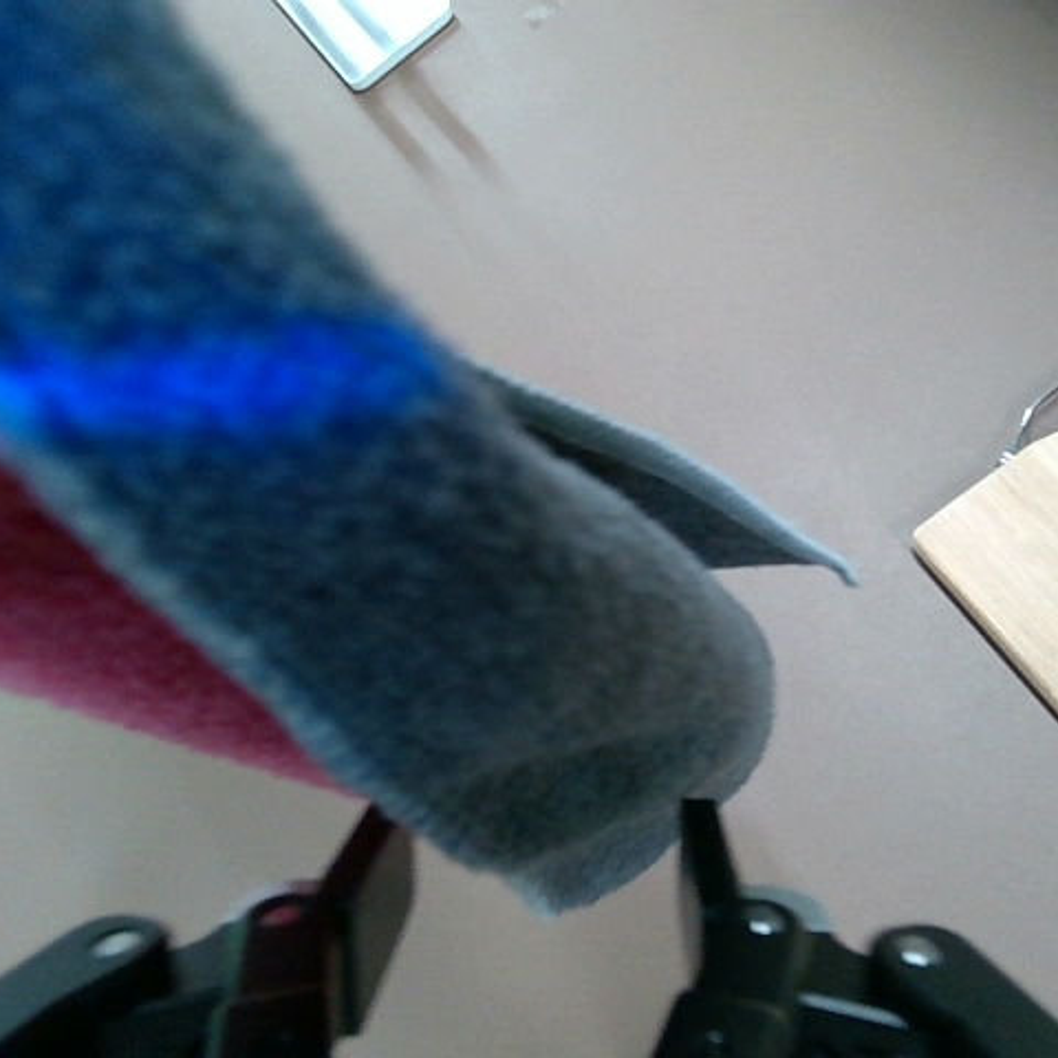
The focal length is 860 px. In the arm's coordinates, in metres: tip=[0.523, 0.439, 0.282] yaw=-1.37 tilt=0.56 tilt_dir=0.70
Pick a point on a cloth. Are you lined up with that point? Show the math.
Cloth: pixel (214, 512)
Spot straight below the gripper: (548, 843)
Offset right in the image ~ 0.004 m
Offset up in the image ~ 0.028 m
Image right, in the arm's axes = (cos(yaw), sin(yaw)) = (cos(-1.37), sin(-1.37)) = (0.199, -0.980)
Image up, in the arm's axes = (-sin(yaw), cos(yaw)) = (0.980, 0.199)
Move = offset right * image right + offset up * image up = 0.004 * (0.199, -0.980) + 0.028 * (0.980, 0.199) = (0.028, 0.002) m
Goal = tip + move = (0.523, 0.439) + (0.028, 0.002) = (0.551, 0.441) m
Length of the move = sqrt(0.028**2 + 0.002**2) = 0.028 m
Lined up (within 0.02 m)? 0.028 >= 0.02, so no
